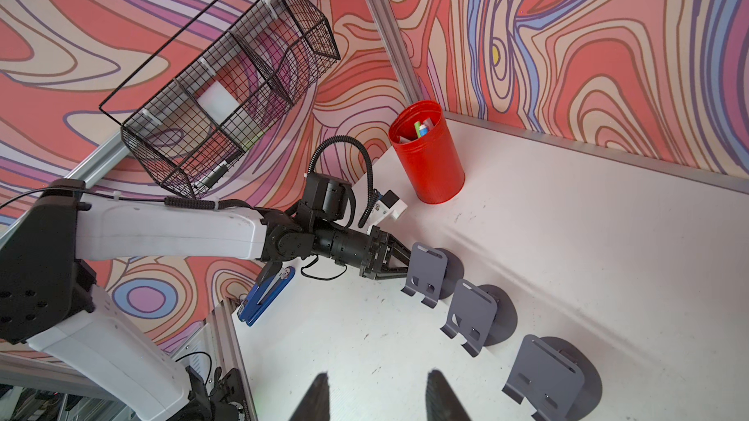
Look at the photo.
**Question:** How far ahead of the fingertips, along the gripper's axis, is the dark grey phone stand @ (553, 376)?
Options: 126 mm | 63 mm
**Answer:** 126 mm

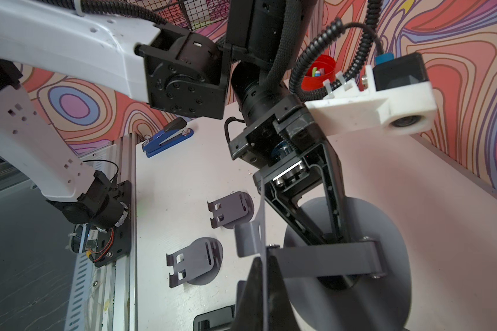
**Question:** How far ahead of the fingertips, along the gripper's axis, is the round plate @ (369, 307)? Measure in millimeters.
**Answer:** 6 mm.

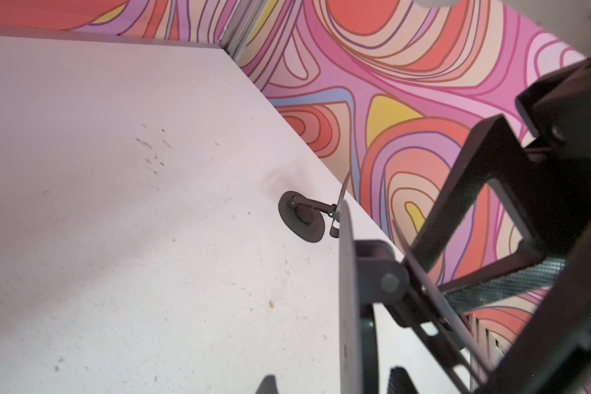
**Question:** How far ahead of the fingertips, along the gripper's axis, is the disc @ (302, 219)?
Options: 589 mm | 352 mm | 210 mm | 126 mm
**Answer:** 352 mm

